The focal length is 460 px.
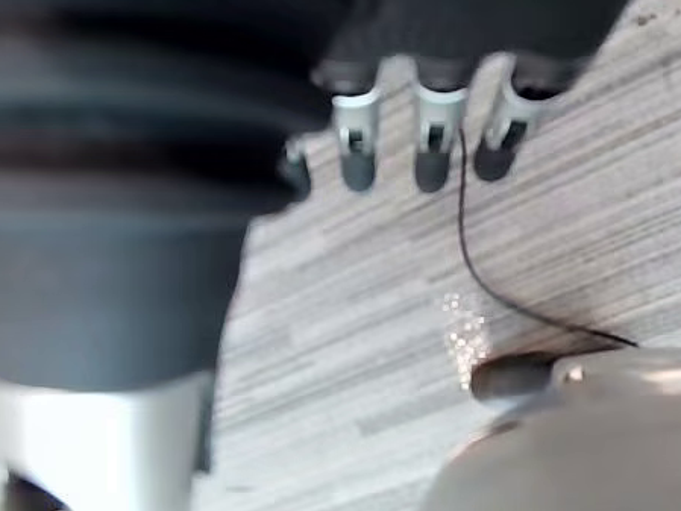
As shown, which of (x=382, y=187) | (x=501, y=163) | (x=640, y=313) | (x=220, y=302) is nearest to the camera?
(x=220, y=302)

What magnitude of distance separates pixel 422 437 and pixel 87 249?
586 millimetres

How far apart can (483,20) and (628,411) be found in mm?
149

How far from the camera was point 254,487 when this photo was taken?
64.3cm

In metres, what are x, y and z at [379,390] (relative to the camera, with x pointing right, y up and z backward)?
(0.053, -0.181, -0.601)

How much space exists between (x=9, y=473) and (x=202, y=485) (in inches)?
27.58

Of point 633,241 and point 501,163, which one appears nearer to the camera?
point 501,163

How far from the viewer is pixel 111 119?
45 millimetres

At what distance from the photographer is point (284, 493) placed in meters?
0.62

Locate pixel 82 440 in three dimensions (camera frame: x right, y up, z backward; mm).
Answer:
(-35, -25, -62)

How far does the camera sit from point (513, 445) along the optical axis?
15.8 centimetres

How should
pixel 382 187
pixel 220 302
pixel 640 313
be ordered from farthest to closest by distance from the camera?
pixel 382 187, pixel 640 313, pixel 220 302

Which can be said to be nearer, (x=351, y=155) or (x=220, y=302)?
(x=220, y=302)

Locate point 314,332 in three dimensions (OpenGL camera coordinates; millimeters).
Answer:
(-37, -110, -649)

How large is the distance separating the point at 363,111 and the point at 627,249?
53.3 centimetres

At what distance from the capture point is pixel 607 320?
1.765 feet

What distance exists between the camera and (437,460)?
56.2 cm

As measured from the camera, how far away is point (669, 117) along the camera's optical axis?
0.55 m

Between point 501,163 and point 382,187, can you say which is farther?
point 382,187

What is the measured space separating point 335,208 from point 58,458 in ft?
2.02

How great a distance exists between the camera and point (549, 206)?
0.58m

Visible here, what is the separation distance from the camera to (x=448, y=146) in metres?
0.16

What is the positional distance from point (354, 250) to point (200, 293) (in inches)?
23.35
